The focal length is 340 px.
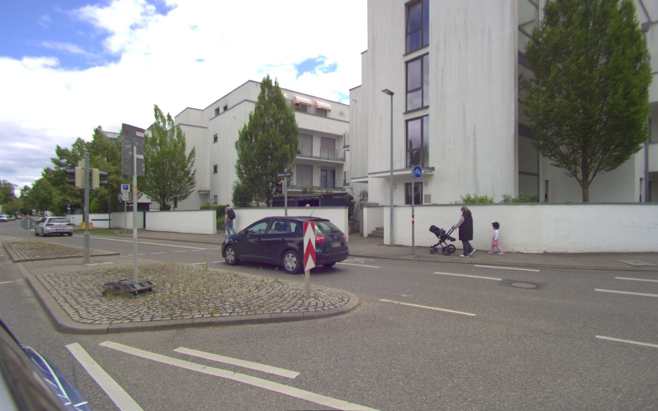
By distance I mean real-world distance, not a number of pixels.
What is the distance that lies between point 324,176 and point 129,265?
82.9 ft

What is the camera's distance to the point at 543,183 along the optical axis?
583 inches

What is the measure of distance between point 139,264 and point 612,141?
50.5 feet

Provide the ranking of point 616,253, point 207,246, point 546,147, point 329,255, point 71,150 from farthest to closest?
1. point 71,150
2. point 207,246
3. point 546,147
4. point 616,253
5. point 329,255

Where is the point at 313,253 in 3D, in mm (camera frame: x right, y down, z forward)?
(-254, 1147, 8136)

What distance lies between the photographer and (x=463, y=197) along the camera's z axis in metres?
14.7

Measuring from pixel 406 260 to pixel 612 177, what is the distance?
9744mm

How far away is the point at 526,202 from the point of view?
11.4m

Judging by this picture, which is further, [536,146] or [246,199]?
[246,199]

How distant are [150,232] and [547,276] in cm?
2895

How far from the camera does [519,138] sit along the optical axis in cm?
1333

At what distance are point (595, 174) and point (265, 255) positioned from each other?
12.1m

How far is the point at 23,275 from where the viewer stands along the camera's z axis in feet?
27.6

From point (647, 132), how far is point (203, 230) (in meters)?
22.6

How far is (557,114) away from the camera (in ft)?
37.2

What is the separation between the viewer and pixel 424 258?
10872mm

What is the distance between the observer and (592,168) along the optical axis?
12.3 m

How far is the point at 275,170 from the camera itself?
21.0 meters

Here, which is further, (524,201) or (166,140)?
(166,140)

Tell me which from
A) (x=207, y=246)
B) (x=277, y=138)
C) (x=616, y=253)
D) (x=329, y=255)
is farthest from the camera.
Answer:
(x=277, y=138)

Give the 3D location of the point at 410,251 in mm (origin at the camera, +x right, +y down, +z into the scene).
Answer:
(3130, 1661, 12369)

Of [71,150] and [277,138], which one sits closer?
[277,138]

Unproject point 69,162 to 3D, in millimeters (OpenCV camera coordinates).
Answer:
(-22861, -3627, 30684)
